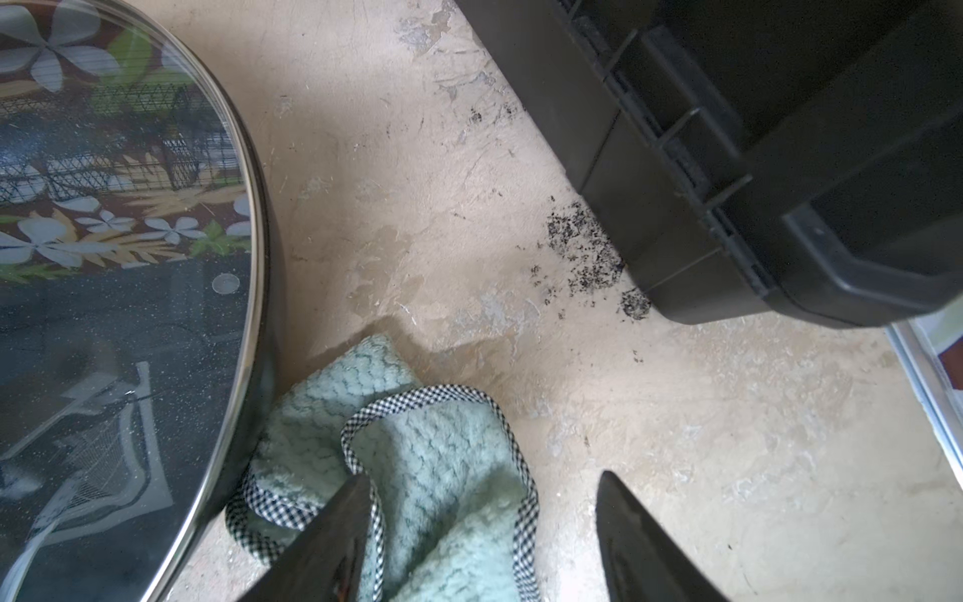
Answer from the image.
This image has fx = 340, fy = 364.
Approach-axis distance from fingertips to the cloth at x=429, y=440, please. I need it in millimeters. 59 millimeters
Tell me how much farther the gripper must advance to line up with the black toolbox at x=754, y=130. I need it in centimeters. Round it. 5 centimeters
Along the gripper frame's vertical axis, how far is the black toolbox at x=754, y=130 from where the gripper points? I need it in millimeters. up: 85 millimeters
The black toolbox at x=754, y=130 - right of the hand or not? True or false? true
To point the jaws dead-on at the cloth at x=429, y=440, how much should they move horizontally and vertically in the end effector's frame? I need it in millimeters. left: 26 millimeters, down: 45 millimeters
